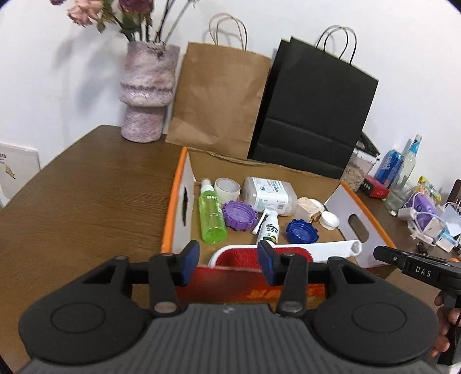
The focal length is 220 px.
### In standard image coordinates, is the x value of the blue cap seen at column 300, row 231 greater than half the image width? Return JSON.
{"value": "yes"}

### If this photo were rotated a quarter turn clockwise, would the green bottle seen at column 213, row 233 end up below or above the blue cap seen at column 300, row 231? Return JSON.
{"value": "above"}

